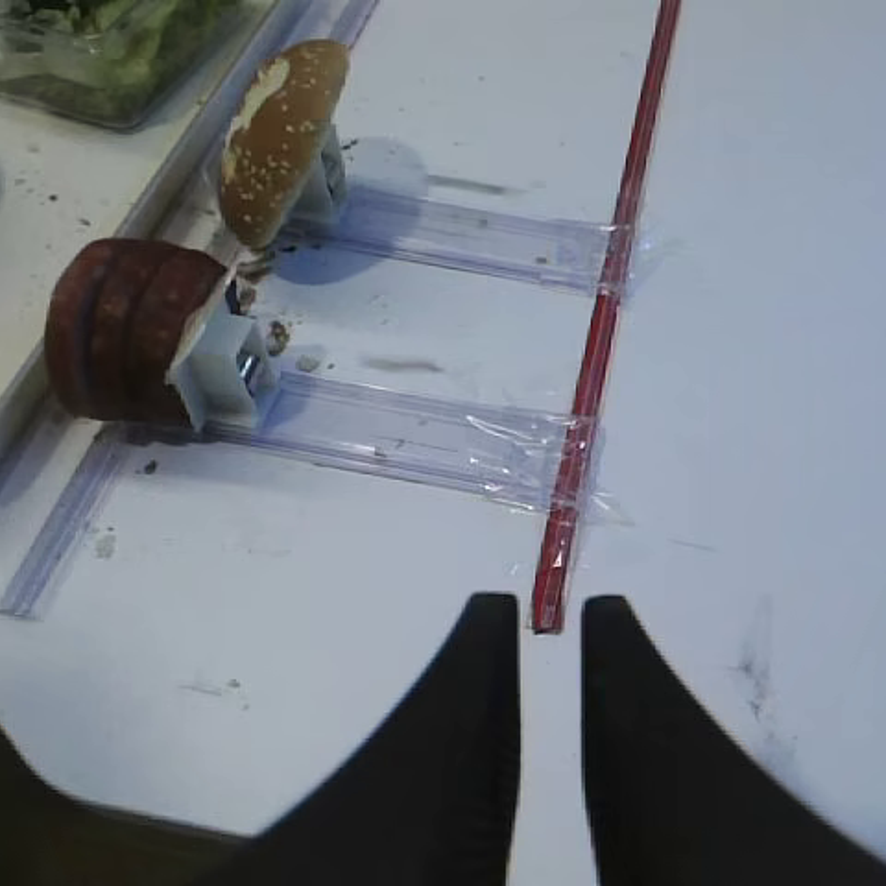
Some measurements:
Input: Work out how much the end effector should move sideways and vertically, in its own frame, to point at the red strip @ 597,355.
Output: Right: 2.0 cm, down: 3.8 cm
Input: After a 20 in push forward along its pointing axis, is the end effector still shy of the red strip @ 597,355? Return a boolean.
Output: False
